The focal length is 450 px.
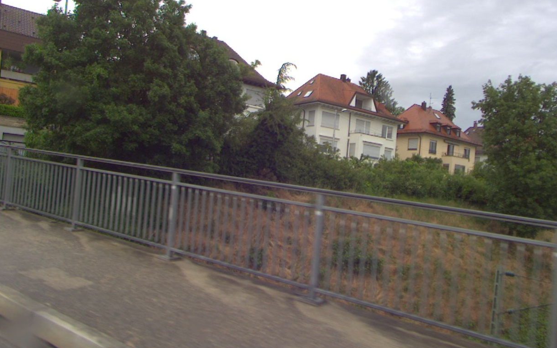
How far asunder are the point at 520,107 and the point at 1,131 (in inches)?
1401

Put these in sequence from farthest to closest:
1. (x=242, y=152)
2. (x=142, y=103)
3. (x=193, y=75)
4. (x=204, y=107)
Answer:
(x=242, y=152)
(x=204, y=107)
(x=142, y=103)
(x=193, y=75)

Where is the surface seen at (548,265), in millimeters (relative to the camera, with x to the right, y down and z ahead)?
(20788, 6744, 34358)

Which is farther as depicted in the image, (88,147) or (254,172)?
(254,172)

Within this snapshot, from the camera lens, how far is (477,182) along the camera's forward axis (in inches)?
1429

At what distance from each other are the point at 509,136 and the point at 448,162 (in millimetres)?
40146

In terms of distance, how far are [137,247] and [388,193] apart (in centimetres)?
1959

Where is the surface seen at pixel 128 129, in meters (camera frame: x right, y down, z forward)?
(-5.36, -1.55, 16.30)

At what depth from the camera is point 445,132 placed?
2852 inches

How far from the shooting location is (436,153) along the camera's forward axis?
70.0 meters

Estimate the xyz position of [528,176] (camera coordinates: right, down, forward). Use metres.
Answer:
(17.19, 0.16, 30.67)

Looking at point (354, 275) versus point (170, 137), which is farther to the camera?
point (354, 275)

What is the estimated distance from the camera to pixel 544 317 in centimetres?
2752

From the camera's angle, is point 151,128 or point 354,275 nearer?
point 151,128

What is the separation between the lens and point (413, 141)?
69.6 m

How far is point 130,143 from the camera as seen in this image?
16752mm

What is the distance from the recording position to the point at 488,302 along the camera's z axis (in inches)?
1013

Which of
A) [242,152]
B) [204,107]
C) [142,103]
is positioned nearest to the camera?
[142,103]

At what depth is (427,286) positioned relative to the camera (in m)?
24.6

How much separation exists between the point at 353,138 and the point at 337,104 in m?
4.81

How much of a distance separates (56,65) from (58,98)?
1227mm

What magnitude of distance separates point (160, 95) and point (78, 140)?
320cm

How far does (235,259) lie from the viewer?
65.8ft
